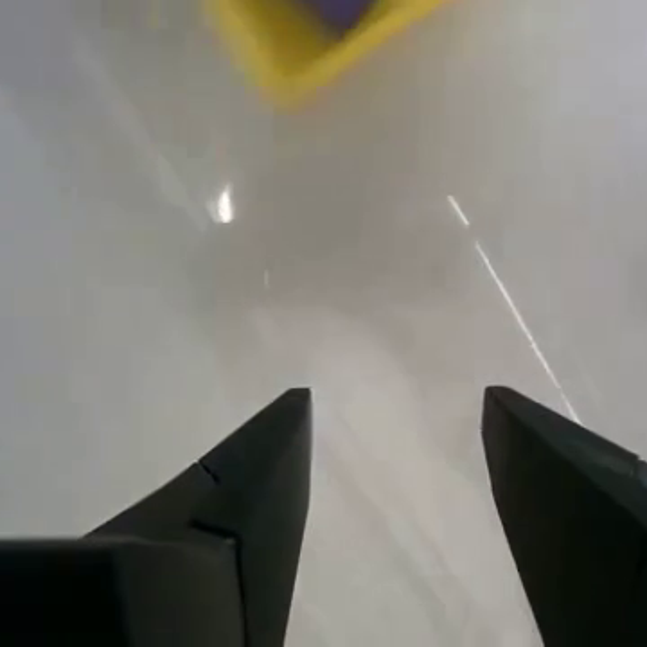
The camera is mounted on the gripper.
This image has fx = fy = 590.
the yellow basket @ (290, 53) offset from gripper (L/R) - Left by 3.4 centimeters
the yellow basket above/below tool axis (wrist cam) - Up by 7.2 centimeters
jaw tips to the yellow basket forward along the tool axis - 13.4 centimeters
